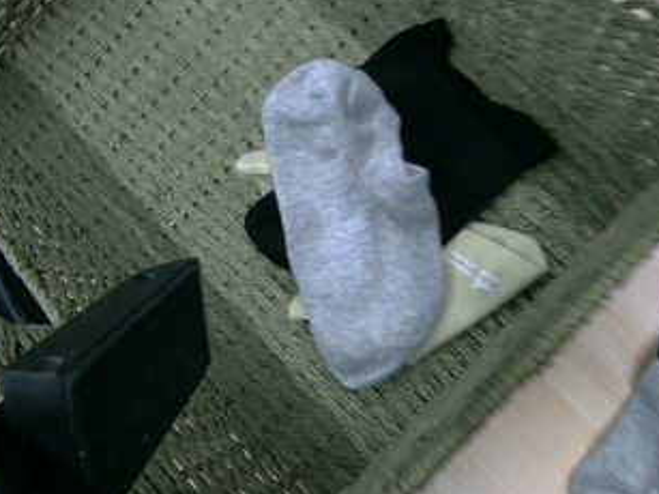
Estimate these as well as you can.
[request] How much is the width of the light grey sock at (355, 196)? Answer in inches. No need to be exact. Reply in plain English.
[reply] The light grey sock at (355, 196) has a width of 3 inches.
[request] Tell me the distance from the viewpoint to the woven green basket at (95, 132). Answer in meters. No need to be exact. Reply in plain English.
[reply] In this image, the depth of the woven green basket at (95, 132) is roughly 0.31 meters.
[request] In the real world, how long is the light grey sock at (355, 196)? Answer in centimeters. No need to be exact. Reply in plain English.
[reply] The maximum extent of the light grey sock at (355, 196) is roughly 15 centimeters.
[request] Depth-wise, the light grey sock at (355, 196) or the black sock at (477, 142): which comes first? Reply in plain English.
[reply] Depth-wise, of the light grey sock at (355, 196) and the black sock at (477, 142), the nearer is the light grey sock.
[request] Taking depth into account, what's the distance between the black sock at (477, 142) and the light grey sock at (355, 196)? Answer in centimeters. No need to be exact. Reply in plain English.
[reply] The real-world distance between the black sock at (477, 142) and the light grey sock at (355, 196) is approximately 8 centimeters.
